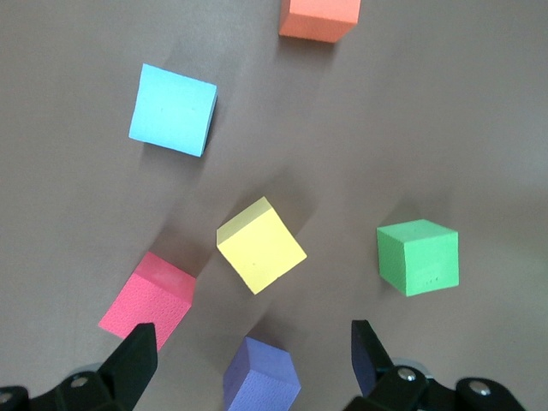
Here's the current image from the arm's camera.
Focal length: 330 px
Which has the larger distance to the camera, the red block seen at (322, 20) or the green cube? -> The green cube.
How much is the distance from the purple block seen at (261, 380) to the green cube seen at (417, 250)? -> Roughly 205mm.
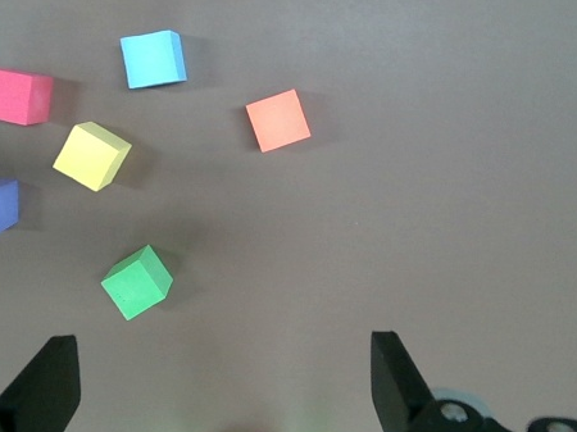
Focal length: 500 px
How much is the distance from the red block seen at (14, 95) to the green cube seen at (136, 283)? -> Roughly 274mm.
